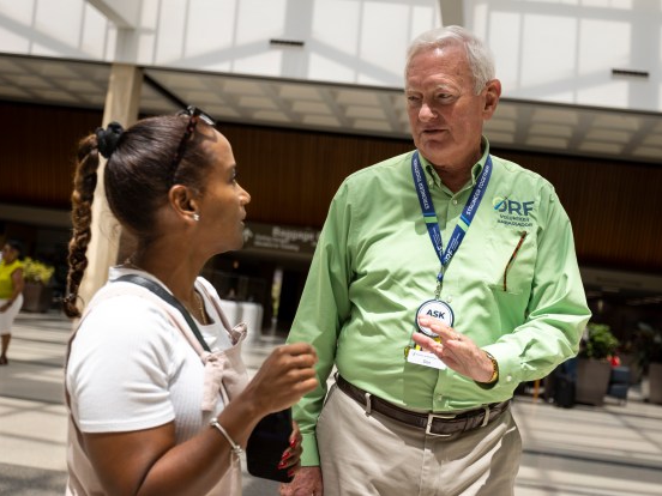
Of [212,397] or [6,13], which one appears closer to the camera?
[212,397]

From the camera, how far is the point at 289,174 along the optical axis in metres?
28.0

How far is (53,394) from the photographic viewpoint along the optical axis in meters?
10.3

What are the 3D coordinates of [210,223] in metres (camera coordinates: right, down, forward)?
(-0.28, -0.06, 1.84)

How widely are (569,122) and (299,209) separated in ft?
37.3

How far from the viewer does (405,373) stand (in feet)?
8.12

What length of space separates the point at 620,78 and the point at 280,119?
485 inches

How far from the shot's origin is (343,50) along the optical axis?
15928 millimetres

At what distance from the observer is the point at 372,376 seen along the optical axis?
253 cm

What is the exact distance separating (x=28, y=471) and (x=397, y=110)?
16541 millimetres

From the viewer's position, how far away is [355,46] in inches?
625

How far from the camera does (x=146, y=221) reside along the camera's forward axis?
1.78 m

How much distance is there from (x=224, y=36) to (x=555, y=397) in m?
10.3

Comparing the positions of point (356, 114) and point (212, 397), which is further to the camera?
point (356, 114)

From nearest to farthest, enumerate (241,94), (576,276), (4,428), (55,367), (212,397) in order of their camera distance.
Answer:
1. (212,397)
2. (576,276)
3. (4,428)
4. (55,367)
5. (241,94)

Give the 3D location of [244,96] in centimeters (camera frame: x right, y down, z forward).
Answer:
(-237, -414, 2152)

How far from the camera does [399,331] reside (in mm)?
2506

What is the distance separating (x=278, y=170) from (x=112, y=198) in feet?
86.8

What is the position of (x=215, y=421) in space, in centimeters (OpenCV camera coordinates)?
(-23, 34, 154)

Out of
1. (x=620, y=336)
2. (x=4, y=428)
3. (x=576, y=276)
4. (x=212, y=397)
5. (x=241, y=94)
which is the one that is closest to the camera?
(x=212, y=397)

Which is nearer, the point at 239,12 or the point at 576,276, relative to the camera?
the point at 576,276

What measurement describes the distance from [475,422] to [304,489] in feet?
1.97

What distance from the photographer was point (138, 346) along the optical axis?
153 cm
